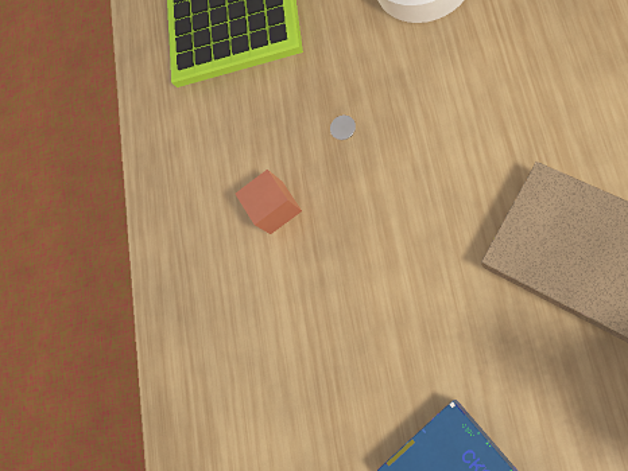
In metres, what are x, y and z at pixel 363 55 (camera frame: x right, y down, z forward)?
(0.044, -0.162, 0.550)

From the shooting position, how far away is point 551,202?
440 millimetres

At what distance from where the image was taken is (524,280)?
0.435 metres

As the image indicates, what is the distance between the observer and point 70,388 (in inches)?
65.98

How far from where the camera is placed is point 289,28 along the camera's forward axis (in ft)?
1.854

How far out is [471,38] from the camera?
1.704ft

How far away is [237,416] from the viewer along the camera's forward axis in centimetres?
51.1

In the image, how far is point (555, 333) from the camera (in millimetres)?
445

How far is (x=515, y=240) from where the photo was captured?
44.3 centimetres

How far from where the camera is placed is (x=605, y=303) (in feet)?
1.357
